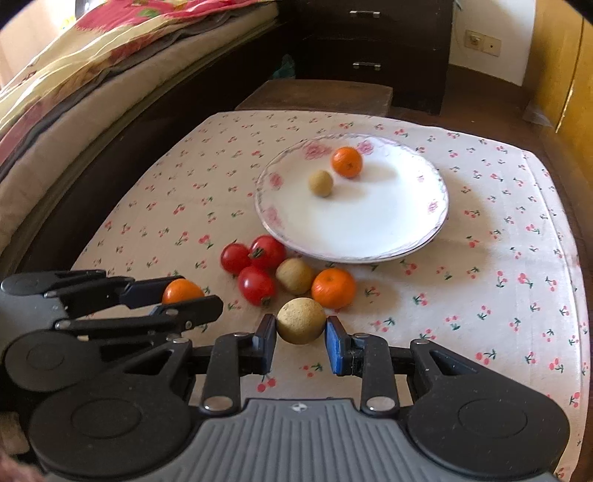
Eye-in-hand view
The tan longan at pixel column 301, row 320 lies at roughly 0.136 m from the camera.
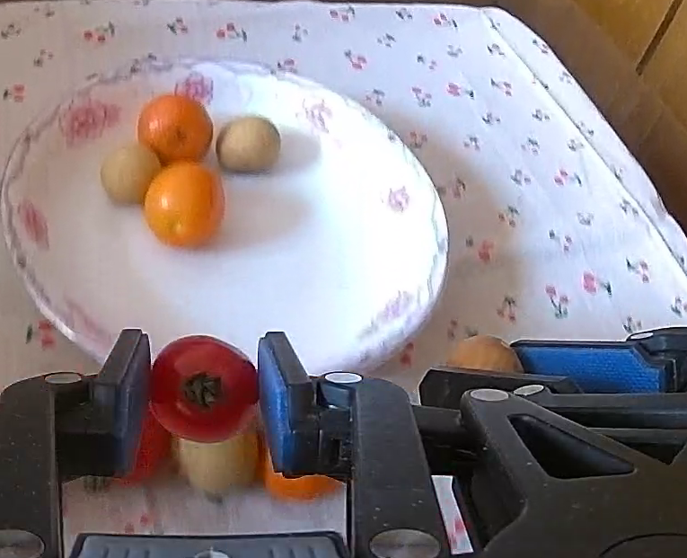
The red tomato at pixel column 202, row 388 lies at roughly 0.138 m from the camera.
